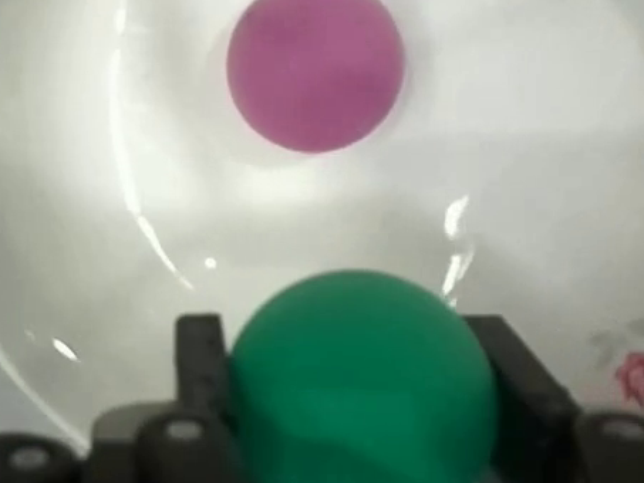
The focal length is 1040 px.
the small red flower at pixel (641, 377) distance to camera: 23.6 centimetres
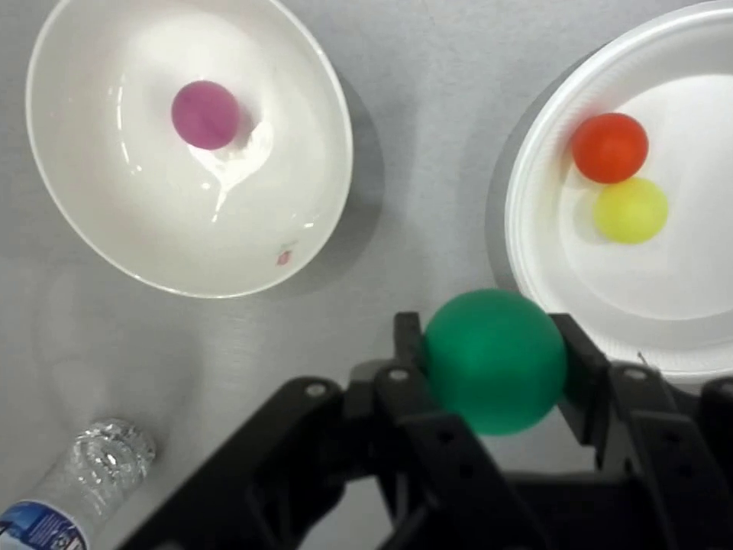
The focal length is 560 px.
the pink ball at pixel (207, 115) distance to camera: 32.4 centimetres
